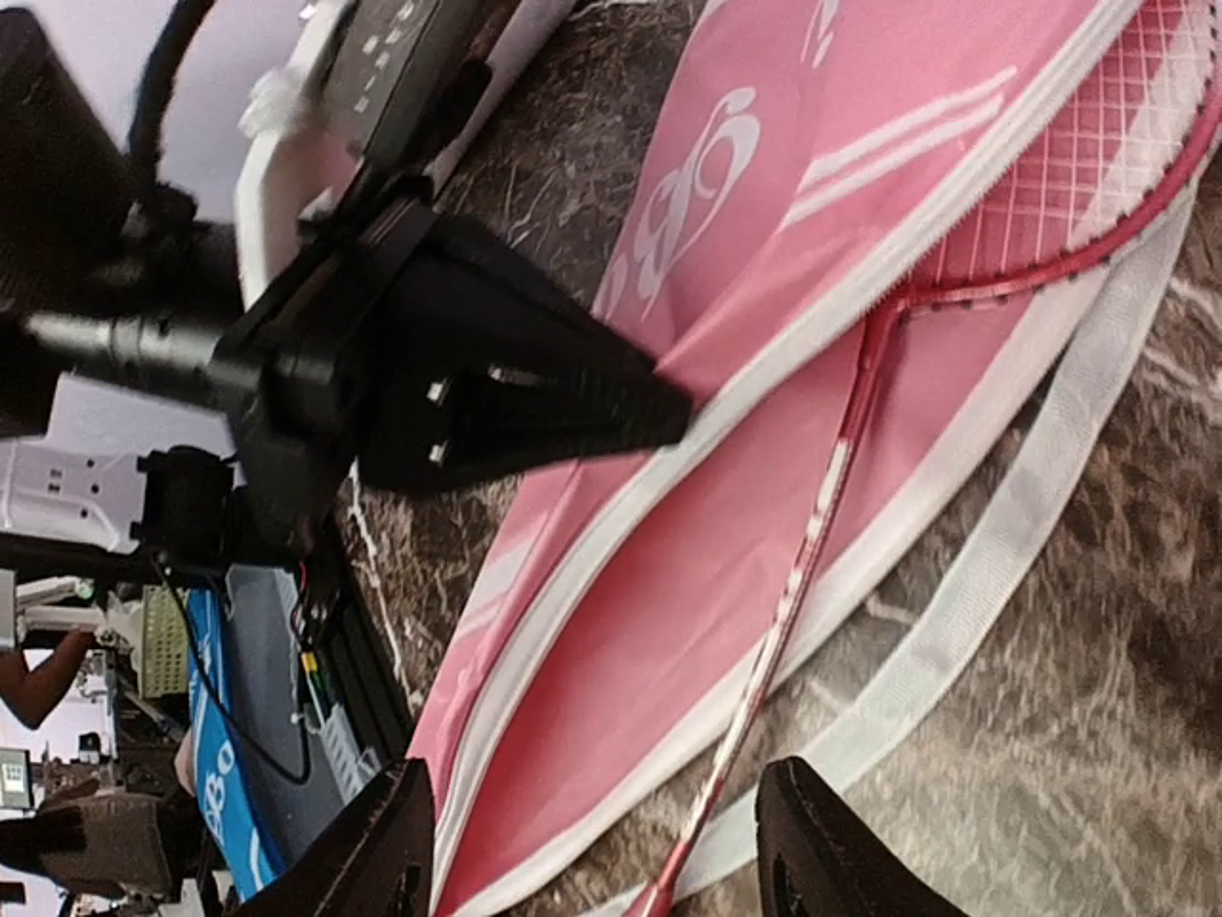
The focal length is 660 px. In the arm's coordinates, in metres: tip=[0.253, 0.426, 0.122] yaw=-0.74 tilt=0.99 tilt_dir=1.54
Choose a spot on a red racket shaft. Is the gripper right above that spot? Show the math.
Red racket shaft: at (871, 339)
Going straight down, the gripper lands at: (871, 700)
Gap right in the picture ≈ 0.014 m
Gap up in the picture ≈ 0.103 m
Picture right, in the arm's axes = (cos(yaw), sin(yaw)) = (cos(-0.74), sin(-0.74)) = (0.738, -0.674)
Picture up, in the arm's axes = (-sin(yaw), cos(yaw)) = (0.674, 0.738)
Move = gap right × picture right + gap up × picture up = 0.014 × (0.738, -0.674) + 0.103 × (0.674, 0.738) = (0.080, 0.067) m
Target = tip + move = (0.253, 0.426) + (0.080, 0.067) = (0.333, 0.493) m
Distance to move = √(0.080² + 0.067²) = 0.104 m
Lined up (within 0.02 m)? 0.104 ≥ 0.02, so no
